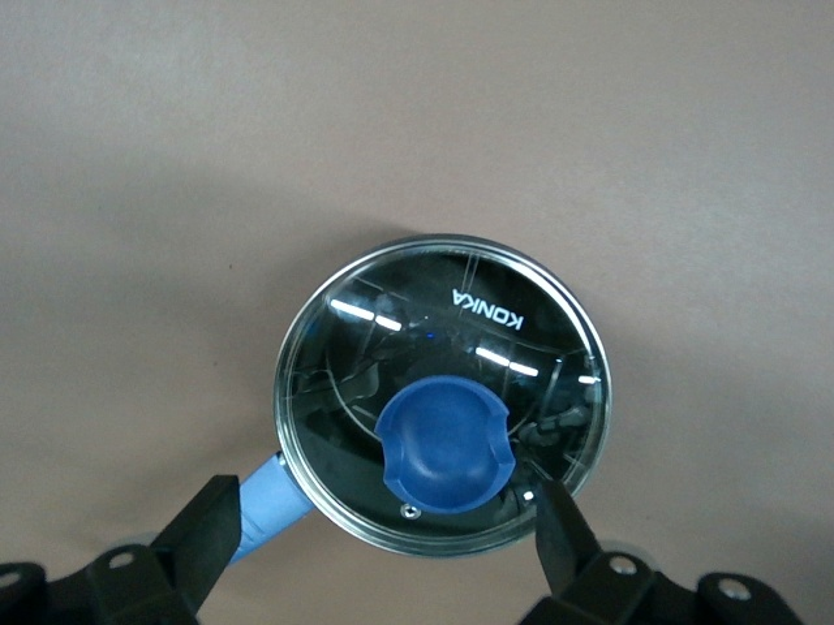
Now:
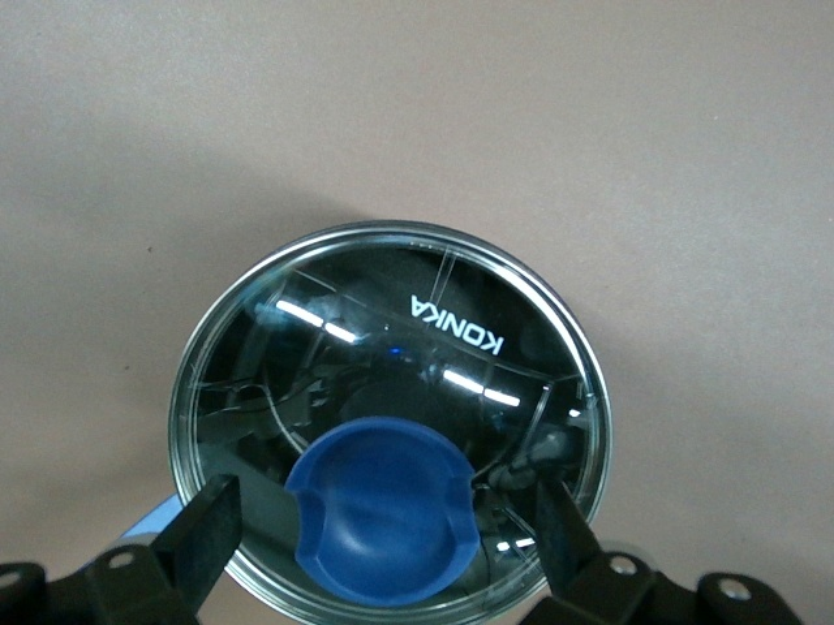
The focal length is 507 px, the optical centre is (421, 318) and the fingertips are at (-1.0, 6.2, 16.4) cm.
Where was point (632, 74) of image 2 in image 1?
[616, 97]
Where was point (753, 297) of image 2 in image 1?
[728, 275]
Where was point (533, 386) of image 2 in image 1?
[548, 359]
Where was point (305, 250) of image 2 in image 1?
[365, 263]
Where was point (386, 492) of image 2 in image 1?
[446, 430]
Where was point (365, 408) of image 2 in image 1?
[423, 374]
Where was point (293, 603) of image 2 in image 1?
[372, 534]
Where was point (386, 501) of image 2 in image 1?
[446, 436]
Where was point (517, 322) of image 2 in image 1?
[533, 304]
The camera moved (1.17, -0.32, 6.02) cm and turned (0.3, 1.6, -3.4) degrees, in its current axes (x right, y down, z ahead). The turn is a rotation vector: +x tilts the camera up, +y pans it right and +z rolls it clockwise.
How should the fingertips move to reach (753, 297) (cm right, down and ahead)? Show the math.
Same point in image 1: (728, 275)
Lens distortion: small
Corrected for the turn = (728, 275) rotated by (-0.3, -1.6, 3.4) degrees = (711, 296)
Parallax in x = 711 - 753 = -42 px
Pixels from centre = 711 - 421 = 290 px
Depth = (focal length * move right - pixels from centre * move ahead) / parallax = (507 * 1.17 - 290 * 6.02) / (-42) = (593.19 - 1745.8) / (-42) = -1152.61 / (-42) = 27.4 cm
Right of the camera ≈ 18.2 cm
Down from the camera ≈ -1.1 cm
From the fingertips = (right, down, depth) - fingertips = (18.2, -1.1, 27.4) - (-1.0, 6.2, 16.4) = (19.2, -7.3, 11.0) cm
Would the fingertips close on that exact spot? no
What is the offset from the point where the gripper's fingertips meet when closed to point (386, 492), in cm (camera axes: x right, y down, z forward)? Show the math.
Same point in image 1: (446, 430)
Lens distortion: small
Corrected for the turn = (446, 430) rotated by (-0.3, -1.6, 3.4) degrees = (425, 434)
Parallax in y = 434 - 492 = -58 px
Pixels from centre = 434 - 318 = 116 px
Depth = (focal length * move down - pixels from centre * move ahead) / parallax = (507 * (-0.32) - 116 * 6.02) / (-58) = (-162.24 - 698.32) / (-58) = -860.56 / (-58) = 14.8 cm
Right of the camera = (x - centre x) * depth / focal length = (386 - 421) * 14.8 / 507 = -1.0 cm
Down from the camera = (y - centre y) * depth / focal length = (492 - 318) * 14.8 / 507 = 5.1 cm
From the fingertips = (right, down, depth) - fingertips = (-1.0, 5.1, 14.8) - (-1.0, 6.2, 16.4) = (0.0, -1.1, -1.6) cm
Would the fingertips close on that exact spot? maybe
